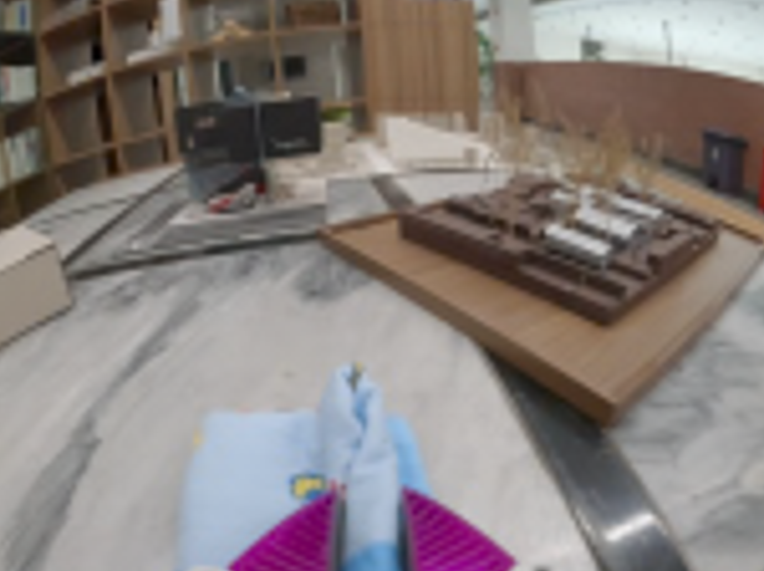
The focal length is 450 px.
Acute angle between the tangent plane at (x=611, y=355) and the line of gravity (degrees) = 89
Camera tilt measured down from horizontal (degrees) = 25
